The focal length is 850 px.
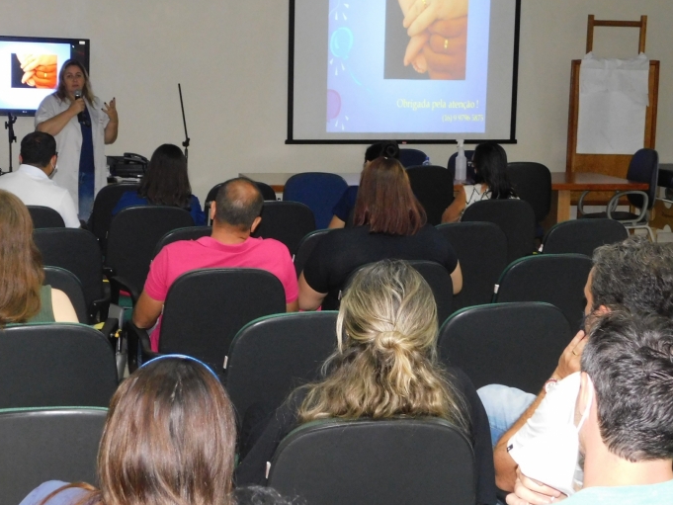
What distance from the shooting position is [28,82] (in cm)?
680

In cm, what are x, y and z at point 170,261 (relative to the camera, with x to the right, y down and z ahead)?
(-62, 3, 314)

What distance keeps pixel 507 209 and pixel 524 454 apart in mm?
3123

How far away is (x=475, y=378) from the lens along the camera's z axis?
2628mm

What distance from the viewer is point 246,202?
10.5 ft

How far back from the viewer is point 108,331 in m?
3.16

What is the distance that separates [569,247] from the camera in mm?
4203

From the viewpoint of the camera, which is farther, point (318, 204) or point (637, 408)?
point (318, 204)

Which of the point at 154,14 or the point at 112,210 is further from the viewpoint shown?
the point at 154,14

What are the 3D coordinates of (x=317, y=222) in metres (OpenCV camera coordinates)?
(-0.13, -0.21, 6.05)

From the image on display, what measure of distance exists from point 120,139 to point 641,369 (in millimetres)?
6745

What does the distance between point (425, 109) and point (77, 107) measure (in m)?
3.42

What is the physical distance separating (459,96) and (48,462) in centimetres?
694

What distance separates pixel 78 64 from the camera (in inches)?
240

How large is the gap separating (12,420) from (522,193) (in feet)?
18.0

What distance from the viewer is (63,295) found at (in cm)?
255

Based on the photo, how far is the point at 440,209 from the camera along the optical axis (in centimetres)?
590

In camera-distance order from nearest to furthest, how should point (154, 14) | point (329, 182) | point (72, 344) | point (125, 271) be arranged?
1. point (72, 344)
2. point (125, 271)
3. point (329, 182)
4. point (154, 14)

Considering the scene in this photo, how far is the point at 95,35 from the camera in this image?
7.17 metres

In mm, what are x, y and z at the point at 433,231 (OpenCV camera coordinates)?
(385, -83, 3382)

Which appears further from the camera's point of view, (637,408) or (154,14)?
(154,14)

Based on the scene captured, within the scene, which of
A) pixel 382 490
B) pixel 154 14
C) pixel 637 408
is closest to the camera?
pixel 637 408

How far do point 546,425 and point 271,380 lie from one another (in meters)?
0.96
